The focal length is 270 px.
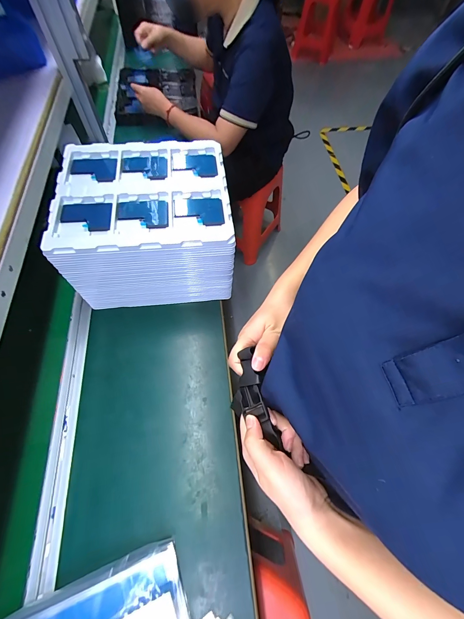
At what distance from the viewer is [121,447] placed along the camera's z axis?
48.0 centimetres

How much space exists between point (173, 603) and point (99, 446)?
0.248m

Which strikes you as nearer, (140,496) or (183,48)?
(140,496)

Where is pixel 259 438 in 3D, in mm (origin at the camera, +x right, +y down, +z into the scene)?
(28, 129, 270)

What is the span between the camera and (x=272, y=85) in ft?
2.723

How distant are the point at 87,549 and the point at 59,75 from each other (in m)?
1.012

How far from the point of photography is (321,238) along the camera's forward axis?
37.1cm

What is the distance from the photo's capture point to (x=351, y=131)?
2008 mm

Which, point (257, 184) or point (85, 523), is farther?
point (257, 184)

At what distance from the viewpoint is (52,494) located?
46.5cm

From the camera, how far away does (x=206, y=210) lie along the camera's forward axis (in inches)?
19.77

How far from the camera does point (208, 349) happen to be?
0.588m

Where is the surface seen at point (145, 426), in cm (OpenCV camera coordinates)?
(-16.2, 21.9, 50.6)

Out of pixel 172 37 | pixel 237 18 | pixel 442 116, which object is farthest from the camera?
pixel 172 37

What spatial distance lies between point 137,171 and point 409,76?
49.4 cm

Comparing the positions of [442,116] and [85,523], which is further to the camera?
[85,523]

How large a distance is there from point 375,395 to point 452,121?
0.167 m

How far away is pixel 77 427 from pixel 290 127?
46.66 inches

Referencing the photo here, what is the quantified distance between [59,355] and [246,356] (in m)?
0.545

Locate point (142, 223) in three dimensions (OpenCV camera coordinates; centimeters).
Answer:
(-16.1, -15.5, 48.7)

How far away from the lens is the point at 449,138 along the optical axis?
153 mm

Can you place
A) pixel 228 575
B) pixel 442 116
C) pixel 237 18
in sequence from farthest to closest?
pixel 237 18 > pixel 228 575 > pixel 442 116

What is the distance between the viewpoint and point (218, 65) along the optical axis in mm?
852
